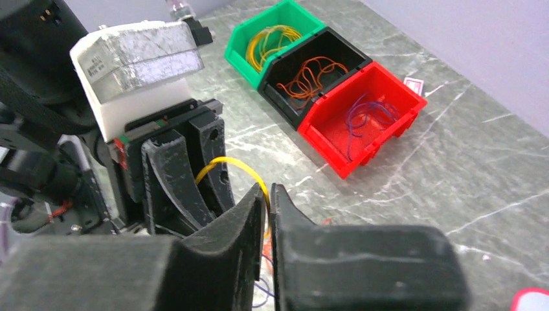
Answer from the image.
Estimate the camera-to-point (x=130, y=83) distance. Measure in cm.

12.0

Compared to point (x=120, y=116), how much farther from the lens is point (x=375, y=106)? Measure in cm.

37.8

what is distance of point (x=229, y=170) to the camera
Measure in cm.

50.6

